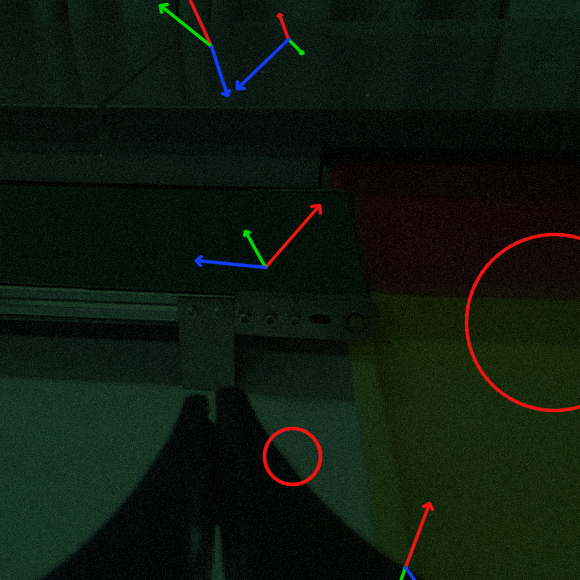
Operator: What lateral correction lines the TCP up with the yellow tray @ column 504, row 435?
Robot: From here, 158 mm right.
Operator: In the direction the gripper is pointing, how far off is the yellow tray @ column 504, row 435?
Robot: 181 mm ahead.
